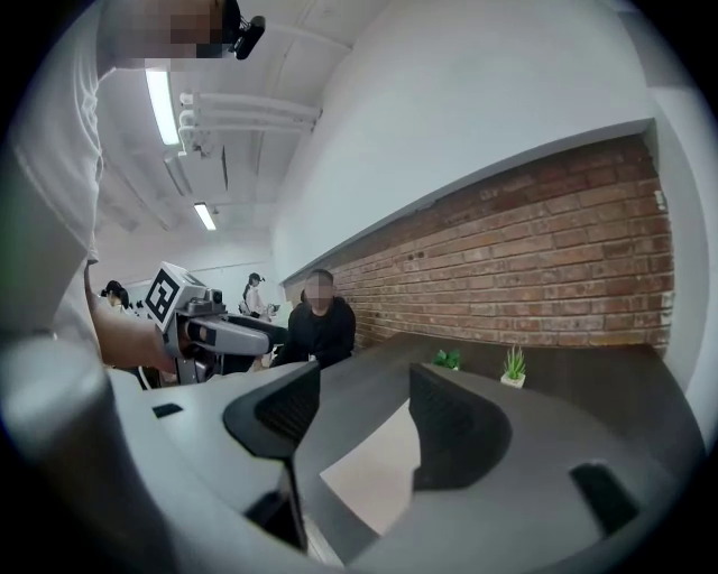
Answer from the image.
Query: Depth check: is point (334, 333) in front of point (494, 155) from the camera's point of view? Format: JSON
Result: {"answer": false}
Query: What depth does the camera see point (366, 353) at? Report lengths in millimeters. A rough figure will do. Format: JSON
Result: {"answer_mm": 831}
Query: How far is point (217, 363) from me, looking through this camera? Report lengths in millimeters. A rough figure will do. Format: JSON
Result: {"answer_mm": 171}
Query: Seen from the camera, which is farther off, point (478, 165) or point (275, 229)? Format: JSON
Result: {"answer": "point (275, 229)"}
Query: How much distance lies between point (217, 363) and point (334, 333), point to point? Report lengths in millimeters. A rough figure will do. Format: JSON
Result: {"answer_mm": 960}
